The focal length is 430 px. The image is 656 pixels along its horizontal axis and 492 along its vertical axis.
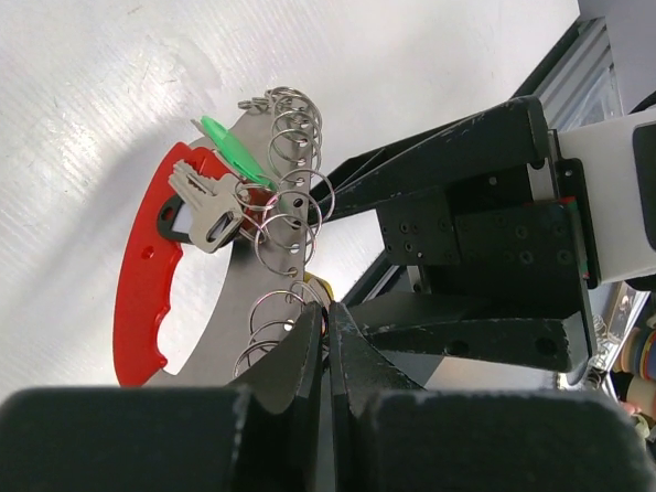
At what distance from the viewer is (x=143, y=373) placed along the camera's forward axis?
0.18 metres

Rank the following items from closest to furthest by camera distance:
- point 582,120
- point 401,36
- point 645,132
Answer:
point 645,132
point 401,36
point 582,120

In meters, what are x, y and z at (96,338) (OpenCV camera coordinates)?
(-0.149, 0.059, 0.275)

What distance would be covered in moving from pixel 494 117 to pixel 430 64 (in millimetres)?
300

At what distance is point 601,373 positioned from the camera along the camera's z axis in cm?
75.4

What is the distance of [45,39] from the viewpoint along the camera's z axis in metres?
0.24

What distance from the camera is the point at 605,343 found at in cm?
77.2

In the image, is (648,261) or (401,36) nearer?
(648,261)

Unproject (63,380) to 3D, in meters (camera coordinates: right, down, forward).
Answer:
(-0.166, 0.084, 0.267)

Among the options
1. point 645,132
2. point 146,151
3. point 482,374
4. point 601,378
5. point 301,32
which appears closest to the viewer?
point 645,132

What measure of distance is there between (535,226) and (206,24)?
0.808 feet

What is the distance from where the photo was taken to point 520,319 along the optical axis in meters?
0.16

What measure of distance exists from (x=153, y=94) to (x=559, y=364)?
0.27 m

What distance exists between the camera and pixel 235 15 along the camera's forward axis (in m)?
0.30

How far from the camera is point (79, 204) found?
0.850 feet

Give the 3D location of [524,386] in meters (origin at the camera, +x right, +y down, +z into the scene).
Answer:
(0.288, 0.206, 0.623)

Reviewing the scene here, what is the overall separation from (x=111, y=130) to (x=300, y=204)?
0.519ft

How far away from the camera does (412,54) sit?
0.40 metres

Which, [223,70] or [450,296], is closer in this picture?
[450,296]

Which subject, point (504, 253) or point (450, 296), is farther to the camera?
point (450, 296)

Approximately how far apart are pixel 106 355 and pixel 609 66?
29.01 inches

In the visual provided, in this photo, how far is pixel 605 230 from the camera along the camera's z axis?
156mm

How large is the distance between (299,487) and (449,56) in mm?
448
